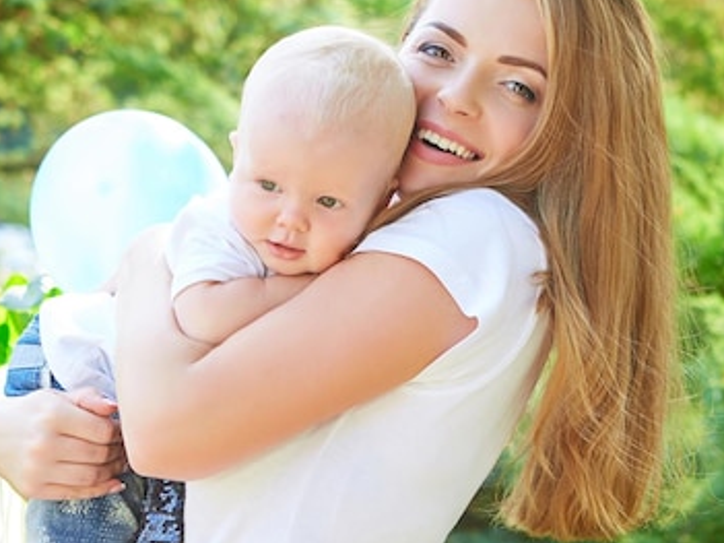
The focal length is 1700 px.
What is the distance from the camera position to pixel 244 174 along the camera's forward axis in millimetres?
1580

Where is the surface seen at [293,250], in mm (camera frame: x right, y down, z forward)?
(-63, -19, 1564)

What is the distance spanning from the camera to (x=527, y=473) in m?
1.81

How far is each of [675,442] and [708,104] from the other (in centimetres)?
545

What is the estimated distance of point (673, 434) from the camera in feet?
6.34

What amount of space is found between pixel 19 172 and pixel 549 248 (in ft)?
16.9

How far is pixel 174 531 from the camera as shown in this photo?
5.26 feet

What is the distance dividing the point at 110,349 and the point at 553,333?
1.44 feet

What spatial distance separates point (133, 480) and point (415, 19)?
589 millimetres

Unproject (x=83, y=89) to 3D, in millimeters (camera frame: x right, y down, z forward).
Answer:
(-1131, -738, 6880)

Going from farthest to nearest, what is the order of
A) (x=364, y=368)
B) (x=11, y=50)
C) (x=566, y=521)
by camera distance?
(x=11, y=50)
(x=566, y=521)
(x=364, y=368)

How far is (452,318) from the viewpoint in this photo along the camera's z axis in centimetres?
153

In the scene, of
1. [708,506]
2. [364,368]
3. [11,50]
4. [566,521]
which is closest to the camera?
[364,368]

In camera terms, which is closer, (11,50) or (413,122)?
(413,122)

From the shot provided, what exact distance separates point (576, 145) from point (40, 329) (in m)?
0.59

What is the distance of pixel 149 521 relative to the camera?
1630mm

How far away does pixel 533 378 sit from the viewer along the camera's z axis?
5.44ft

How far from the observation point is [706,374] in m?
3.66

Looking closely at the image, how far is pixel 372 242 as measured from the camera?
60.8 inches

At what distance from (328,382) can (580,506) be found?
43 cm

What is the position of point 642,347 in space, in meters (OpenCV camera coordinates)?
(0.28, 0.08, 1.72)

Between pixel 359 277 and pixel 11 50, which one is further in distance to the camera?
pixel 11 50

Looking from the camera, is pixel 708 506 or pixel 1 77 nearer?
pixel 708 506
